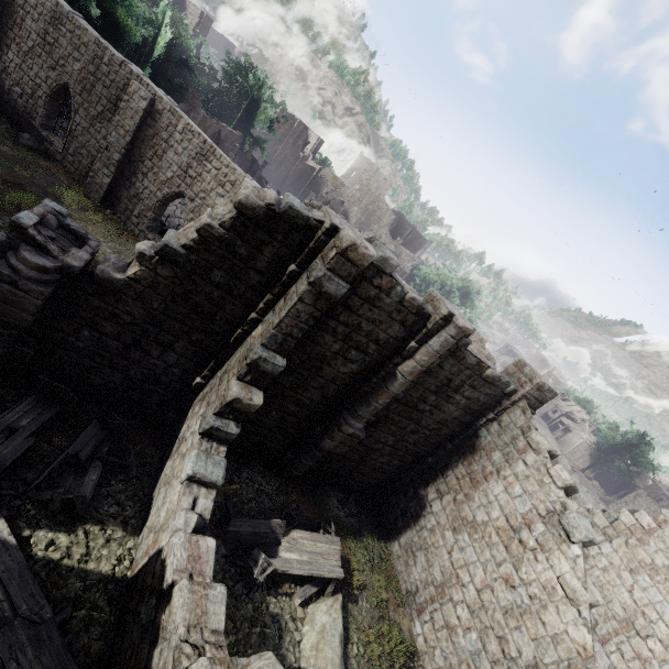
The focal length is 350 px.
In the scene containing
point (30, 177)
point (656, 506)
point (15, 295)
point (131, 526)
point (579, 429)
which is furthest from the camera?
point (579, 429)

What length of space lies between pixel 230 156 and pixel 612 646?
142 ft

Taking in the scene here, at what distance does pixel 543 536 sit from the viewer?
33.3 feet

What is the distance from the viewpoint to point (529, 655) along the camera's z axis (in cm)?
916

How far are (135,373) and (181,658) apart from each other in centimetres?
703

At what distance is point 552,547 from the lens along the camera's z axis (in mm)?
9846

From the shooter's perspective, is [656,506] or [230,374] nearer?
[230,374]

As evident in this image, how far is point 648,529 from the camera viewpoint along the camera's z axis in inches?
484

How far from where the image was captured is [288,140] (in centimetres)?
6490

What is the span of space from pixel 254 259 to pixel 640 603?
16.1 metres

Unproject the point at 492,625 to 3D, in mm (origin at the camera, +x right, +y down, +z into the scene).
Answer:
(4471, 8235, 10053)

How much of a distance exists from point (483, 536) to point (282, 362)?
8823 mm

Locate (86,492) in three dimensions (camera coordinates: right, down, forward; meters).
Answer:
(-5.47, 3.47, 7.77)

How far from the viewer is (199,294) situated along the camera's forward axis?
8.80 metres

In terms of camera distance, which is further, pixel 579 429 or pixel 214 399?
pixel 579 429

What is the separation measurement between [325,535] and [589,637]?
7.00 metres

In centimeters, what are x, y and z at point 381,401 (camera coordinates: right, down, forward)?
(147, 208, 1111)

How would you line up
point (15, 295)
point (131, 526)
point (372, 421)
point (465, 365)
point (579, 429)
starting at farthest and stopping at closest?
point (579, 429), point (372, 421), point (465, 365), point (131, 526), point (15, 295)

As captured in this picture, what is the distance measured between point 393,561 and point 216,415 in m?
9.69

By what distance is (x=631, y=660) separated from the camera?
11.0 m

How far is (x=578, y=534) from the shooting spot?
31.2 ft

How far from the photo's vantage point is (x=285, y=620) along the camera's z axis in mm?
9113

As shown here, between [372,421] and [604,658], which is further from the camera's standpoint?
[372,421]
